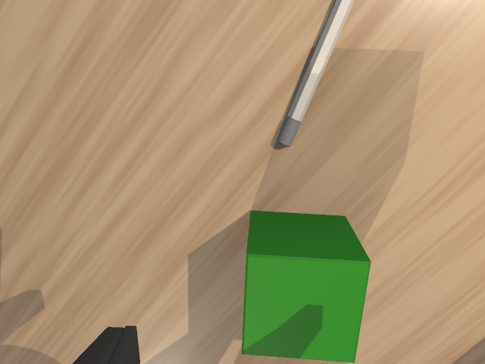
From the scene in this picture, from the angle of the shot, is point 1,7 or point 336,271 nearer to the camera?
point 336,271

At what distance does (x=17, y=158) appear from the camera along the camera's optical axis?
0.630 feet

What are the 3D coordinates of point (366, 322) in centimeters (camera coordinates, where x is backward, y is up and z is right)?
(-20.9, -8.1, 7.2)

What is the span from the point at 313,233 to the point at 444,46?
0.104 meters

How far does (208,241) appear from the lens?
20.0cm

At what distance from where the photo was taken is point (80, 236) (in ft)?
0.667

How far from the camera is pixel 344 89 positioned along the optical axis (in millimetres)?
172

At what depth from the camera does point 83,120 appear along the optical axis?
18.4cm

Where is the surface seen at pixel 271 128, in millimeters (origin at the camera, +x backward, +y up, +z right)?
(-180, 27, 14)

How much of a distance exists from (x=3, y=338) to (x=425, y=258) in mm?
258

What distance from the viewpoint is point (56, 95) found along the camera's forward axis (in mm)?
181

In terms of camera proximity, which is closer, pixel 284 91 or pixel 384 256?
pixel 284 91

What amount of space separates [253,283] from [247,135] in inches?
2.87

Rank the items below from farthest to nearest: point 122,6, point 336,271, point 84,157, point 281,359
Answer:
point 281,359 > point 84,157 > point 122,6 > point 336,271

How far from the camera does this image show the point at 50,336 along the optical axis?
225mm

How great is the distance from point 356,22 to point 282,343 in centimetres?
14.6

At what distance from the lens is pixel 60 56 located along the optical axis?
0.575 feet
